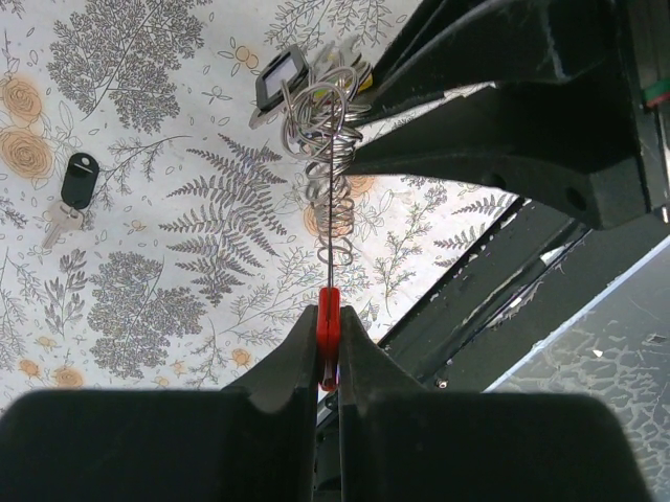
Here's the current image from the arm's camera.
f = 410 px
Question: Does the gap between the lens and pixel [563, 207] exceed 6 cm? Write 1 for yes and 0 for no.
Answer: 1

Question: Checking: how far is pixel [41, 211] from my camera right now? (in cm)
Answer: 32.9 cm.

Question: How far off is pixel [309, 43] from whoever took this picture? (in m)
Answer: 0.271 m.

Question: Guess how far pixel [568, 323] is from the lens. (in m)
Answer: 0.379 m.

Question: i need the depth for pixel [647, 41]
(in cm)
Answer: 8.6 cm.

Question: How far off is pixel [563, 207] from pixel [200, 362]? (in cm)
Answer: 37.4 cm.

